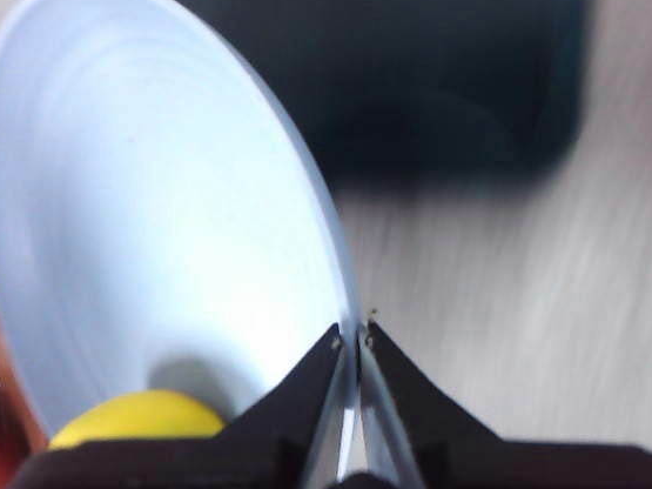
the surface at (41, 361) to the lemon at (134, 419) dist = 63mm.
camera range to the lemon at (134, 419) = 188mm.
camera-to-surface at (279, 328) distance = 171mm.
camera depth of the surface at (136, 236) = 202mm.
closest to lens, the surface at (41, 361) or the surface at (115, 26) = The surface at (115, 26).
depth at the surface at (247, 340) = 182mm.
depth separation the surface at (570, 477) to the surface at (156, 95) = 118mm.
3D distance between the surface at (136, 236) and the surface at (279, 328) = 70mm.
